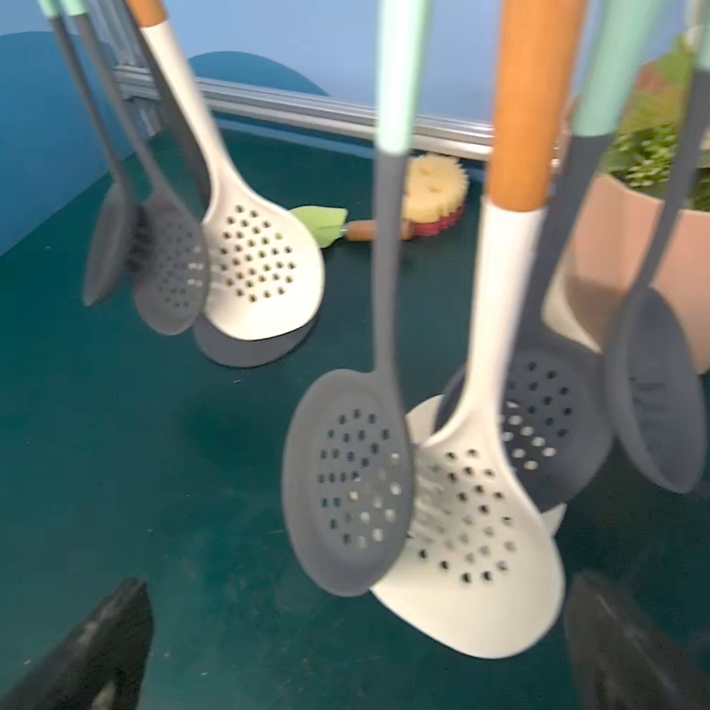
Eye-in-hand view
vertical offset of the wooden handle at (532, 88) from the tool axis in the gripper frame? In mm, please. up: 85 mm
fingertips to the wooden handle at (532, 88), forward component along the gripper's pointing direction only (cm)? 6.9 cm
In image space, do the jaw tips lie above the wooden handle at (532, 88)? no
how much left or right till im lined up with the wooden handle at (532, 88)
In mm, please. right: 40 mm
